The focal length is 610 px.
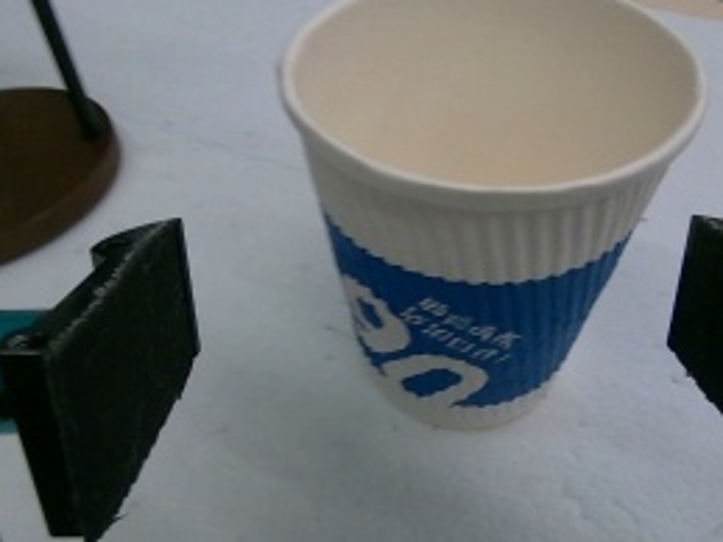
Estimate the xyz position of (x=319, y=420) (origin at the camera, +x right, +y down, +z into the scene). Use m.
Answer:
(-0.011, 0.040, 0.163)

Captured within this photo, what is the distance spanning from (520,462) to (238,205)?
135 mm

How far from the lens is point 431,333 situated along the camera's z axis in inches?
4.81

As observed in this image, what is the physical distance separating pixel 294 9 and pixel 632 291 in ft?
0.813

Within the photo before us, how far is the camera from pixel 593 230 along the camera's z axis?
98 millimetres

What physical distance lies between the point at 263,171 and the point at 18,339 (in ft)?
0.589

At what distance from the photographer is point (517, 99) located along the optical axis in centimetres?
14.6

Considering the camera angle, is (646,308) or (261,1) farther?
(261,1)

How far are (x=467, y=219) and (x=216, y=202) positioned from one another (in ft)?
0.505

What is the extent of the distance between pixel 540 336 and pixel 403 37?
0.238ft

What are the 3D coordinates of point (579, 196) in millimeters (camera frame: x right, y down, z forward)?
(32, -11, 89)

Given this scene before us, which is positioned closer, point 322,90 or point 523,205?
point 523,205

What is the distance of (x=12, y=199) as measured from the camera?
217 mm

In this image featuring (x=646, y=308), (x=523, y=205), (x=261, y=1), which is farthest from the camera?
(x=261, y=1)

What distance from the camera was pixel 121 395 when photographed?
0.079 metres

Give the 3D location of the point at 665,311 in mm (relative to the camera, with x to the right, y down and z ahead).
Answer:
(93, 12, 181)

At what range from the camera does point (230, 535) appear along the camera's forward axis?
0.144 metres

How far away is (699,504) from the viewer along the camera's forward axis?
5.57 inches

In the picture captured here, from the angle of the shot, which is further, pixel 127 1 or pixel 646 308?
pixel 127 1

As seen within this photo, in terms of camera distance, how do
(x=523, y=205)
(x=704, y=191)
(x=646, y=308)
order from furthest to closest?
1. (x=704, y=191)
2. (x=646, y=308)
3. (x=523, y=205)

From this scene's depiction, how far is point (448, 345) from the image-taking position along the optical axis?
0.405 feet

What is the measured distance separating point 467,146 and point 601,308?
0.231ft

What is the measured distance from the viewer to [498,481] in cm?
14.8
